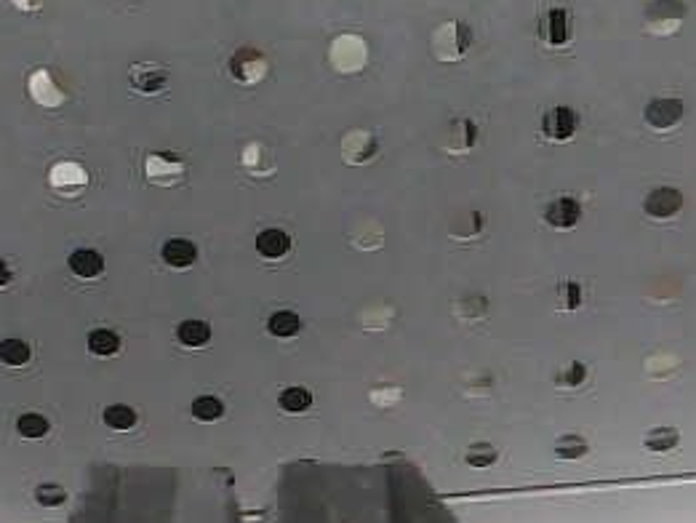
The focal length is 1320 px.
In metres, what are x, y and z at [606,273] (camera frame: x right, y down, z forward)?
(0.042, 0.002, 0.219)

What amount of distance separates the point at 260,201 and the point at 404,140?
0.025 m

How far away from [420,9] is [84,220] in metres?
0.063

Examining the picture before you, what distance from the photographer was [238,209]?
0.211 metres

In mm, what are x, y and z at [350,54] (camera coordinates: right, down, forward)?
(0, -32, 202)

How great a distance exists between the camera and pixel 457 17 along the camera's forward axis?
0.197 metres

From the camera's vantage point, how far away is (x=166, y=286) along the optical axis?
21.8 cm

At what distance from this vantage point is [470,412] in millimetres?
232

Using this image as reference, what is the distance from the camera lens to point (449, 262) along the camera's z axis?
0.713 ft

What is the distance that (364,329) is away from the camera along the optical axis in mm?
223

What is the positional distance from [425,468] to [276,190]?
0.061 metres

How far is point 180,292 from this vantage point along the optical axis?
21.8 cm

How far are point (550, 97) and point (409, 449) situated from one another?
0.070 m

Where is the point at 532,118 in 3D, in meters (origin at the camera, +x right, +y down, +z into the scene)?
(0.028, -0.022, 0.205)

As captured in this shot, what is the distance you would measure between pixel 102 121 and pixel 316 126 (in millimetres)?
33

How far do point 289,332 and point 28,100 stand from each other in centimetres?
5.9

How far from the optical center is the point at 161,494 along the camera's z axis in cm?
10.2

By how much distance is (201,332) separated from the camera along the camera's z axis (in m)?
0.226
